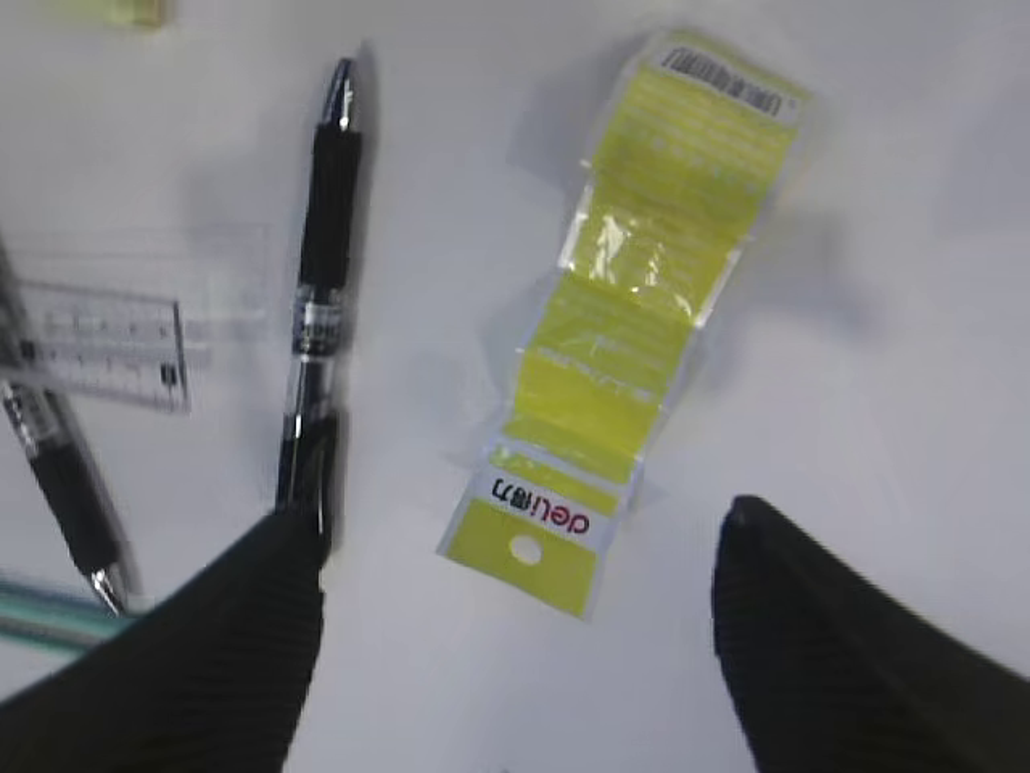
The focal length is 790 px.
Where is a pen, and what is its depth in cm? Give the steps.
Pixel: (306, 458)
Endpoints: (295, 301), (343, 305)
Size in pixels = sqrt((343 - 295)^2 + (305 - 301)^2) = 48 px
Physical size: about 1.2 cm
Distance from the camera = focal length * physical size / size in pixels = 790 * 1.2 / 48 = 19.8 cm
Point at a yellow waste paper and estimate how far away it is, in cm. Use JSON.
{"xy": [699, 132], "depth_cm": 15.5}
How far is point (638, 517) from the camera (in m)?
0.203
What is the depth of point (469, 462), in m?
0.211
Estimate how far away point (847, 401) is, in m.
0.183
